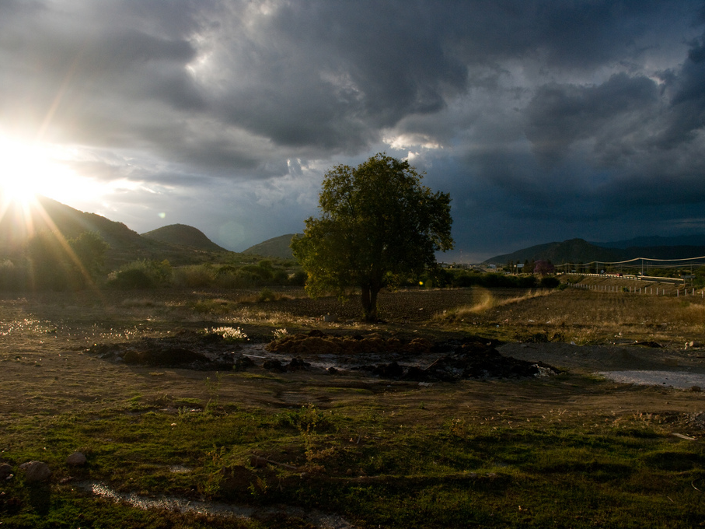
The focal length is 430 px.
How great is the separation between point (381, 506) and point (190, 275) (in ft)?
175

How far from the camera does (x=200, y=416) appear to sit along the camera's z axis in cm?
662

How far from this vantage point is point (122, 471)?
4.75m

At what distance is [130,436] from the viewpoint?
18.9 ft

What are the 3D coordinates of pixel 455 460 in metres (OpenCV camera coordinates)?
(1.26, 2.39, 5.30)

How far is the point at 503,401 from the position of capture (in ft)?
27.6

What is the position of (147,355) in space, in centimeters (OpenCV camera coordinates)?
(-542, 240, 1146)

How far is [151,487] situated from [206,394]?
12.5ft

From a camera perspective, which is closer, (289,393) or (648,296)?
(289,393)

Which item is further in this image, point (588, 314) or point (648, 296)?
point (648, 296)

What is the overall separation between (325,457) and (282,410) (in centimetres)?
250

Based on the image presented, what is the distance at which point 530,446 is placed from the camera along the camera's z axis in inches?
228

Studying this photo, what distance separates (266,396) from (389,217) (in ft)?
54.4

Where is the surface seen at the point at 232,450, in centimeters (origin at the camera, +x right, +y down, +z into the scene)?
(-149, 231, 540)

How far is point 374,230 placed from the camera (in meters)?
23.9

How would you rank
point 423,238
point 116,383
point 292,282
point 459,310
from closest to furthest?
point 116,383 → point 423,238 → point 459,310 → point 292,282

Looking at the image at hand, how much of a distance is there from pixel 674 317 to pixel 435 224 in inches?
570

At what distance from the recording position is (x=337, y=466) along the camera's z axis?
499 cm

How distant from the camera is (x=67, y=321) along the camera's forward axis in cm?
1887

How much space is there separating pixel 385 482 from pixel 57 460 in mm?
3685

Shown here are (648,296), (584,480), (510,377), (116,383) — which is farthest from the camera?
(648,296)

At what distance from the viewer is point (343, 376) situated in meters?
11.2
